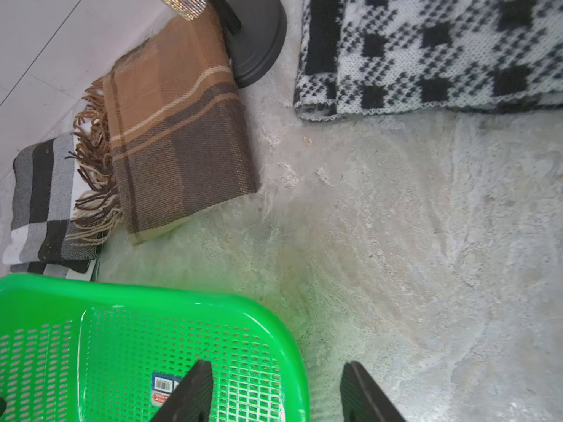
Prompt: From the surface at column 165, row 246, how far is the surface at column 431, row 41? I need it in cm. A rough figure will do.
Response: 37 centimetres

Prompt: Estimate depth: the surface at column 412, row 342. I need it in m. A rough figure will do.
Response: 0.22 metres

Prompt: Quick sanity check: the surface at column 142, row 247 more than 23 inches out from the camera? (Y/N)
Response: N

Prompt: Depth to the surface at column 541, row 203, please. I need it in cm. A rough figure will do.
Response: 19 centimetres

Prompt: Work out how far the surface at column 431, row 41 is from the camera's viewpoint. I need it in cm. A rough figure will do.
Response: 21 centimetres

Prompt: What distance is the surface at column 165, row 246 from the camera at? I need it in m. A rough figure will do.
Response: 0.37 metres

